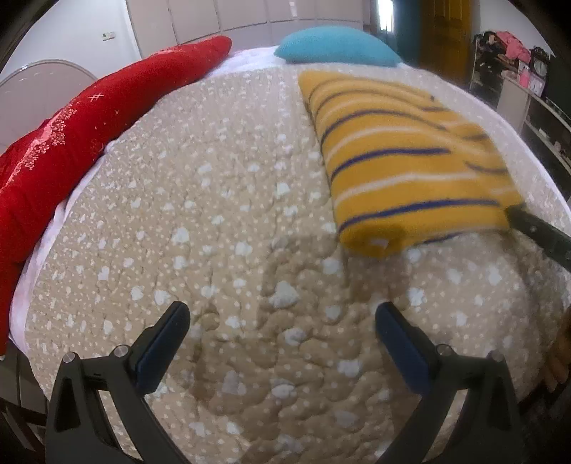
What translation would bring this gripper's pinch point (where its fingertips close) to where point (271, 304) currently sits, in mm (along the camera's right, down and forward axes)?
(-6, 5, 3)

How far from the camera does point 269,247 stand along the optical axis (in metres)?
0.158

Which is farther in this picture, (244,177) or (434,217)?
(244,177)

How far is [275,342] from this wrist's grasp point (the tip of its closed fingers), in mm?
28

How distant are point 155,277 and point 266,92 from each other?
0.393 m

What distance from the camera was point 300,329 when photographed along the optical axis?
121mm

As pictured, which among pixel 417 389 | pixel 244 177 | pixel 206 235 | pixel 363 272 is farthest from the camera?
pixel 244 177

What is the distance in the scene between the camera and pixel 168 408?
9.4 centimetres

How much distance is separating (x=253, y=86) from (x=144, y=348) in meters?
0.506

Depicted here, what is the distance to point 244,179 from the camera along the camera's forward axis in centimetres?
20.7

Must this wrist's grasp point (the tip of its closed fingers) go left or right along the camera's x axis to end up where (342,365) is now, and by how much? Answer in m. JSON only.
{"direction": "right", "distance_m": 0.034}

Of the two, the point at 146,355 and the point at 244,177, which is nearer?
the point at 146,355

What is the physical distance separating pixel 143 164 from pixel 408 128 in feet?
1.090

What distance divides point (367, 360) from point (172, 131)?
406 mm

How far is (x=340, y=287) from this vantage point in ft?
0.439

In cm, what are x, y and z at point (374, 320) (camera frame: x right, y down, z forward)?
(5.5, 4.8, 11.8)

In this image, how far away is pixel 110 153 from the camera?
0.314 m

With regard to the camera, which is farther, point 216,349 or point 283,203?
point 283,203

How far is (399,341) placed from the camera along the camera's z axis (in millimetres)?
78

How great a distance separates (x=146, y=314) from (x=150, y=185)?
0.554 ft

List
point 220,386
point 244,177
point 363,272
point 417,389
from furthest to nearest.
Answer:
point 244,177
point 363,272
point 220,386
point 417,389

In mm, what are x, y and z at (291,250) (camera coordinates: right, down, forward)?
(7, 8, 154)

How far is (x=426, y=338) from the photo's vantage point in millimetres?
68

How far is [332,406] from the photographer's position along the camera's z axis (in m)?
0.092

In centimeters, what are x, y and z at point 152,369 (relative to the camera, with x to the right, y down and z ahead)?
(-5.0, 5.0, 6.3)

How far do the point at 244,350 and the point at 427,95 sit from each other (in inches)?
12.15

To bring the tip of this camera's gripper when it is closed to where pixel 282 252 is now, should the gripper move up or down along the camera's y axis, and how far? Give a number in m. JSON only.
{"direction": "up", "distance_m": 0.026}
